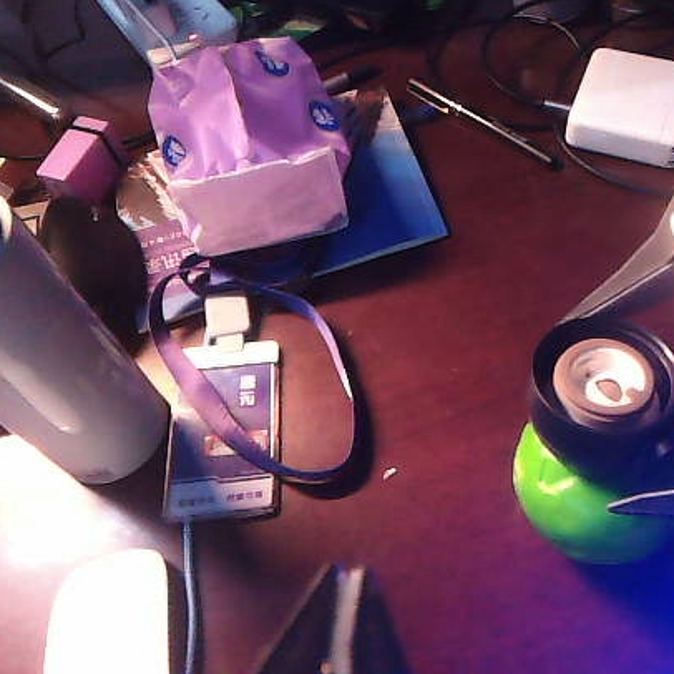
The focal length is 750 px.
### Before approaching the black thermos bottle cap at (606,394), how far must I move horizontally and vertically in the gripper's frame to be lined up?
Aligning the claw with the black thermos bottle cap at (606,394) in the gripper's frame takes 84mm right and 113mm down.

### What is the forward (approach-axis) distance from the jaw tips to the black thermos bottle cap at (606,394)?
It's 184mm.

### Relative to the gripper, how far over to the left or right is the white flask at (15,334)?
Maybe 159mm left.

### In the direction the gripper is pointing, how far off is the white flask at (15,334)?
Approximately 195mm.

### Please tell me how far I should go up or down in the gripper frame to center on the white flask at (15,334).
For the arm to point straight at the white flask at (15,334), its up/down shift in the gripper's frame is 92mm down.

